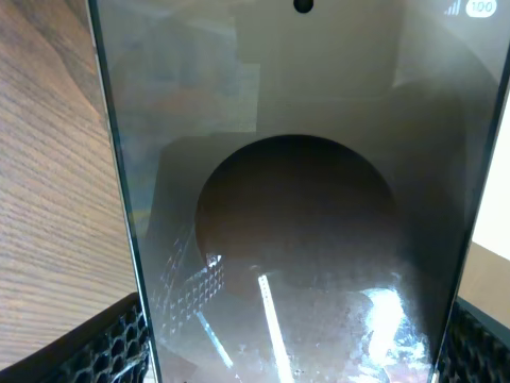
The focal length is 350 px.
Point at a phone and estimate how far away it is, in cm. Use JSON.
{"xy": [305, 111], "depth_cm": 7.2}
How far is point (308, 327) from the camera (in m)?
0.091
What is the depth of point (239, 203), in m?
0.080
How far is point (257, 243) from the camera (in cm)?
8.3
